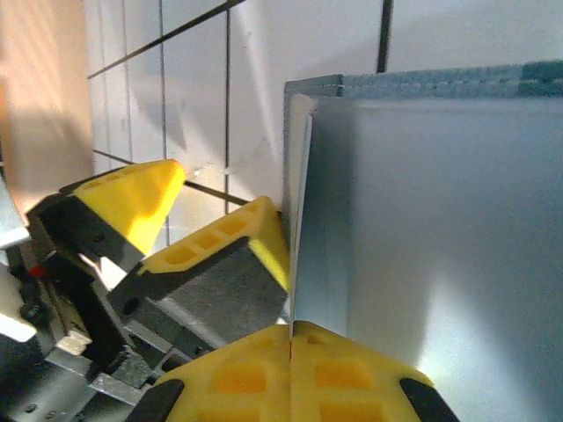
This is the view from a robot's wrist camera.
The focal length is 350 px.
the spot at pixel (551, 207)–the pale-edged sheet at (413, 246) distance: 3.4cm
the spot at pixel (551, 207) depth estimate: 7.3cm
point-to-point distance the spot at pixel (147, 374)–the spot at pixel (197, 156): 13.5cm
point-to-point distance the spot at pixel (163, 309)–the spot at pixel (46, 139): 56.9cm
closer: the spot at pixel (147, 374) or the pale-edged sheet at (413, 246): the pale-edged sheet at (413, 246)
